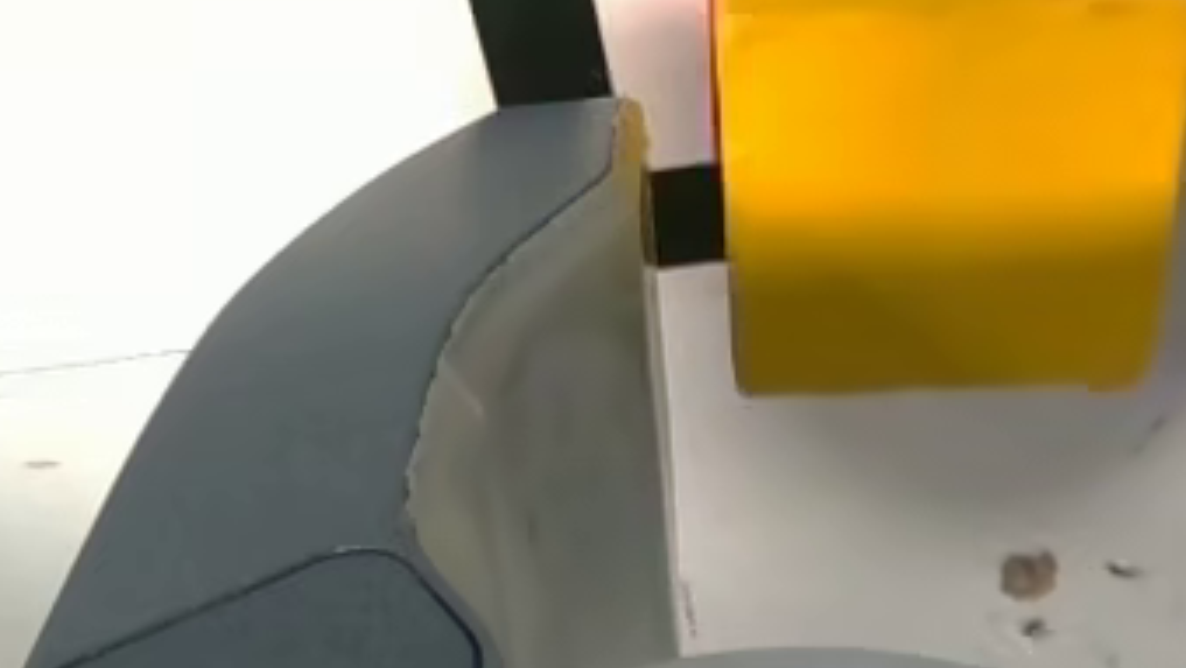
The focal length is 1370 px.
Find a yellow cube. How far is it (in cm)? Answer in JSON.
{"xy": [956, 47], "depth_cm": 11.8}
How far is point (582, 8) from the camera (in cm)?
19.9
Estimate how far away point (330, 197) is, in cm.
21.7
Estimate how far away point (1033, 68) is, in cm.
11.8
